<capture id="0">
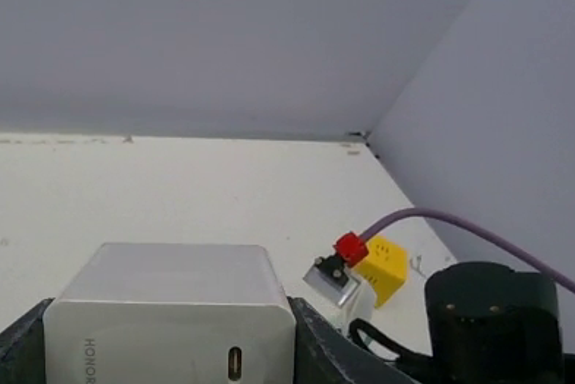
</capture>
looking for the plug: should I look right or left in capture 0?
left
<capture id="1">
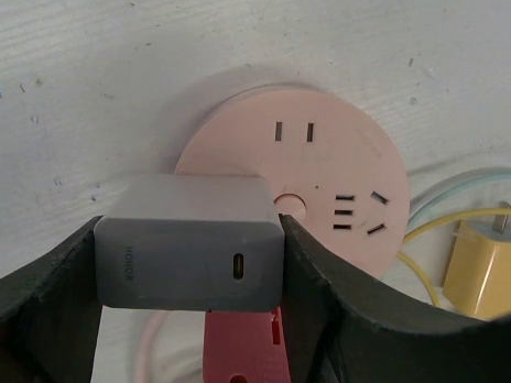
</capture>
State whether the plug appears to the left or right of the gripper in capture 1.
right
